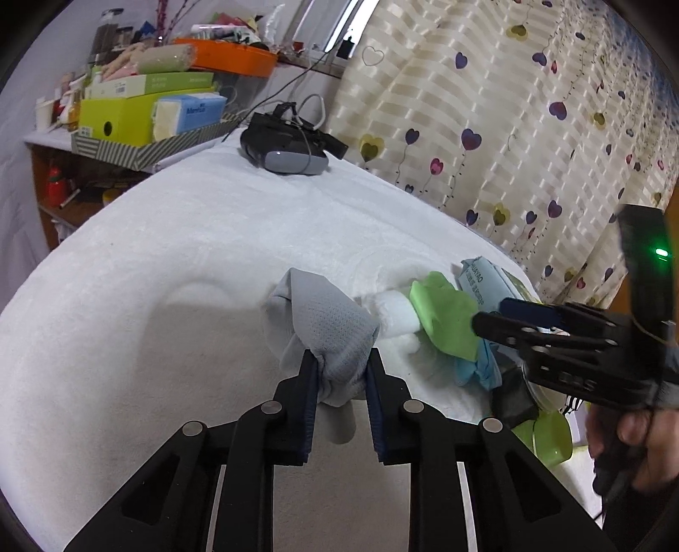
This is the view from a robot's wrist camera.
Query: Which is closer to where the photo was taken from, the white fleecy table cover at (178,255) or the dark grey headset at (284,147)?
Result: The white fleecy table cover.
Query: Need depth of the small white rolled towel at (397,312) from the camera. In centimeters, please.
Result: 20.3 centimeters.
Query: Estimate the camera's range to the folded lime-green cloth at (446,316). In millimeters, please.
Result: 203 millimeters.
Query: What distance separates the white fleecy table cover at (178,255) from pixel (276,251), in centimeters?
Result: 8.8 centimeters.
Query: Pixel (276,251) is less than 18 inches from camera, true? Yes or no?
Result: Yes.
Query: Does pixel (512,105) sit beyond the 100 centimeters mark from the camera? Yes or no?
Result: No.
